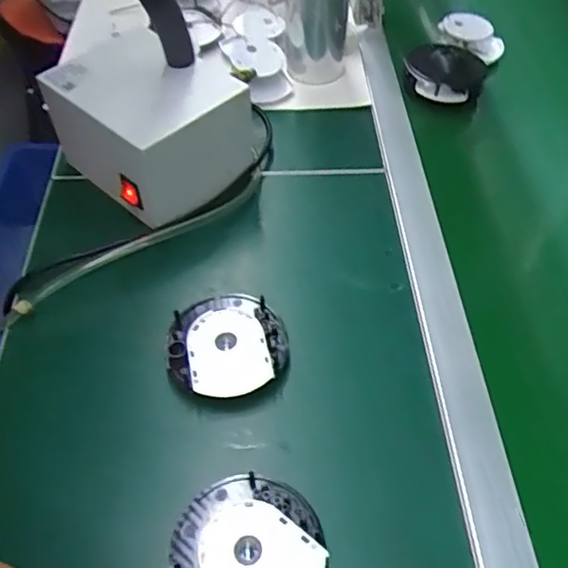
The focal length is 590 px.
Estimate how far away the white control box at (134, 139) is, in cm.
58.8
